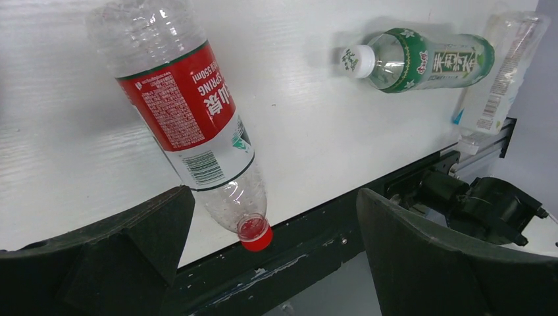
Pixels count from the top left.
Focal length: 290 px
A robot ignoring depth compares the image sizes of the bottle @ 146,33 and the white cap @ 357,60. Would it overestimate or underestimate the true size of the white cap @ 357,60 relative to the bottle @ 146,33?

underestimate

Would a gripper moving from the bottle @ 146,33 to the white cap @ 357,60 need to go leftward in the frame?

no

After a horizontal flip of this photo, the white cap @ 357,60 would be on which side of the gripper: right or left?

left

Which of the white cap @ 357,60 or the bottle @ 146,33 could a straight wire from the camera reach using the shorter length?

the bottle

